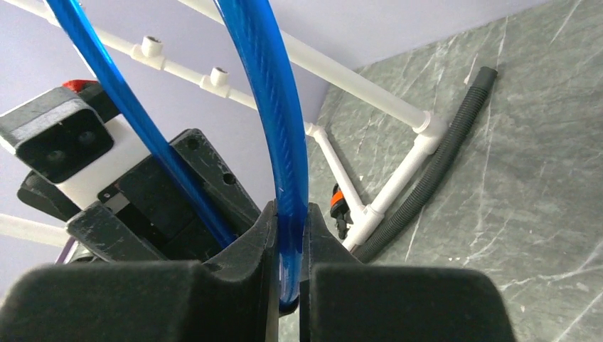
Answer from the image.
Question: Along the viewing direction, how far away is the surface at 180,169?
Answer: About 19.3 cm from the camera.

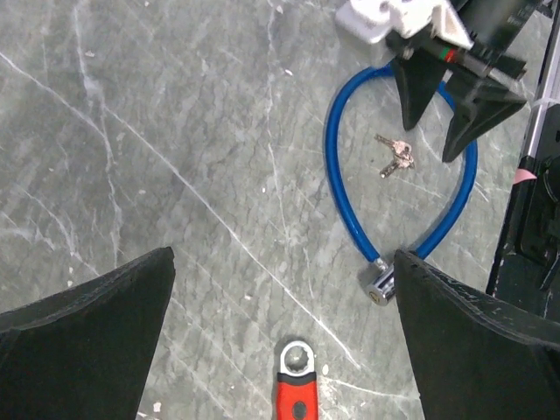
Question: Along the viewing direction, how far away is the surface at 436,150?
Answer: About 40.4 cm from the camera.

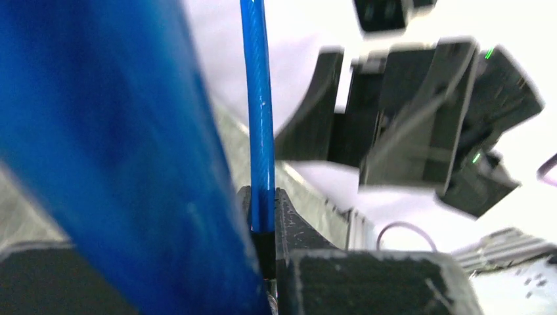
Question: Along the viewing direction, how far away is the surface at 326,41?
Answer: About 54.5 cm from the camera.

